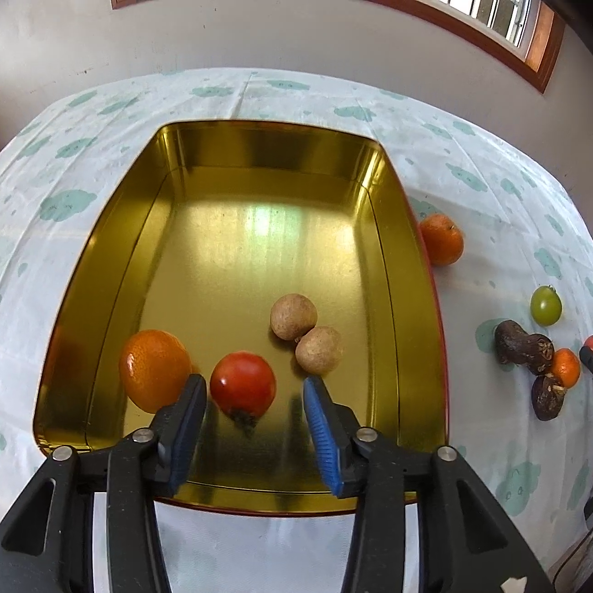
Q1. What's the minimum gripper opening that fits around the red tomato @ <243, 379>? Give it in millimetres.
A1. My estimate is 31 mm.

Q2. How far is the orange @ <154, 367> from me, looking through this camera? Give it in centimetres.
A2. 11.6 cm or so.

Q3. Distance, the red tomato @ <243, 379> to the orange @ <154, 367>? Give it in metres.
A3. Looks like 0.039 m.

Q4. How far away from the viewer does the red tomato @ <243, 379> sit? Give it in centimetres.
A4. Around 11.9 cm.

